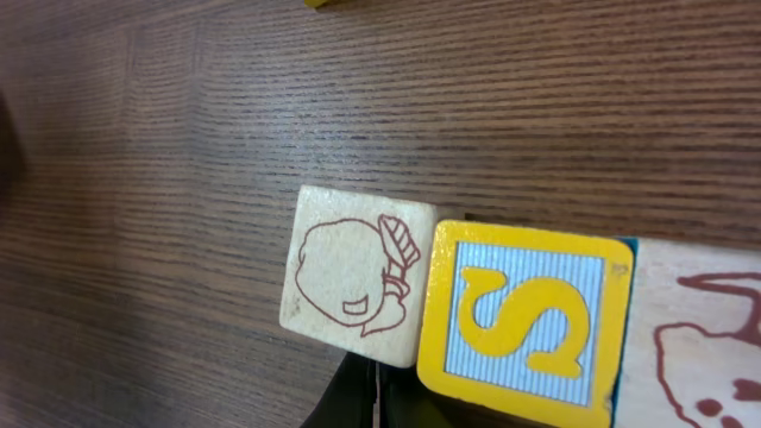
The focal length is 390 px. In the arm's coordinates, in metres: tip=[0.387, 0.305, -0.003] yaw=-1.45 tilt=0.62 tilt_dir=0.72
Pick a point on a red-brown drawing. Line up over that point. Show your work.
Red-brown drawing: pixel (356, 276)
Going straight down, the gripper lands at: (387, 346)
Gap right in the image ≈ 0.005 m, after correcting for the viewing angle (in raw pixels, the point is left of the landing spot)
Gap up in the image ≈ 0.021 m
Image right, in the arm's axes = (cos(yaw), sin(yaw)) = (cos(-1.45), sin(-1.45)) = (0.121, -0.993)
Image up, in the arm's axes = (-sin(yaw), cos(yaw)) = (0.993, 0.121)
Move = gap right * image right + gap up * image up = 0.005 * (0.121, -0.993) + 0.021 * (0.993, 0.121) = (0.021, -0.002) m
Target = tip + move = (0.387, 0.305) + (0.021, -0.002) = (0.408, 0.303) m
Distance to move = sqrt(0.021^2 + (-0.002)^2) = 0.021 m
Already lined up (within 0.02 m)? 0.021 >= 0.02, so no
